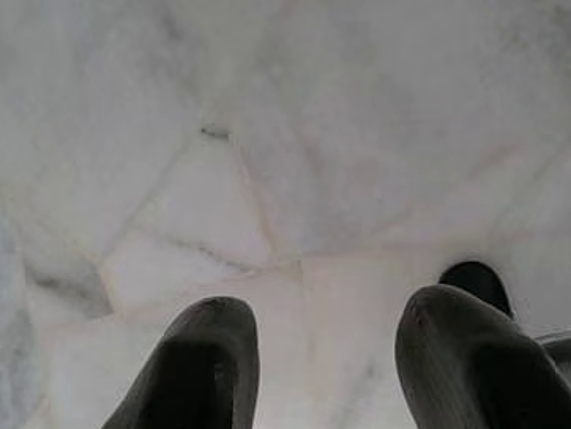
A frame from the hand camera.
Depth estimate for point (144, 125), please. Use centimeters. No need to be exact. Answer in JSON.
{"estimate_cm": 74}

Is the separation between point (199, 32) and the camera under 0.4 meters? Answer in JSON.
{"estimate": false}

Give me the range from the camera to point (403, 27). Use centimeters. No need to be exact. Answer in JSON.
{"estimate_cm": 68}

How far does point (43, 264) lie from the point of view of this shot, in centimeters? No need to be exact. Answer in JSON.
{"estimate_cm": 76}

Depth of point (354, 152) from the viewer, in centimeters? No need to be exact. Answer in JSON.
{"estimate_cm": 69}

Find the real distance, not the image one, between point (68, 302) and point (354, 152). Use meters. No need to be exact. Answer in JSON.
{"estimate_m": 0.38}

